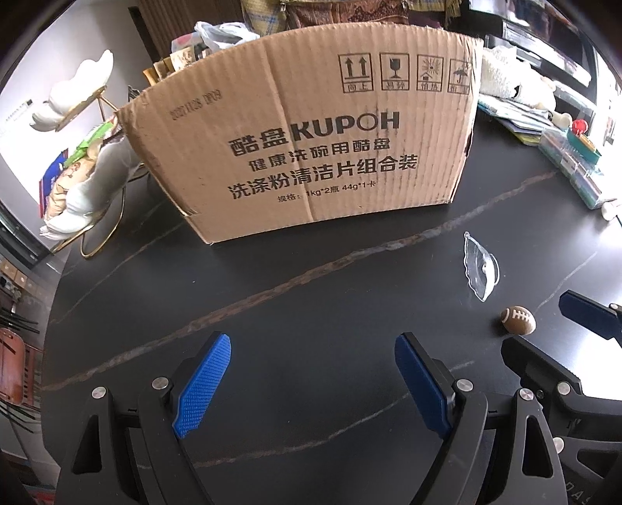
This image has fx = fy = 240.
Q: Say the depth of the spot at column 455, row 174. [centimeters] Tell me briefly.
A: Maybe 15.6 centimetres.
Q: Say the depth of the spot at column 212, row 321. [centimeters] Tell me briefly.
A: Maybe 18.0 centimetres.
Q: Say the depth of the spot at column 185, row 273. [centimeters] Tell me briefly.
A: Maybe 21.0 centimetres.
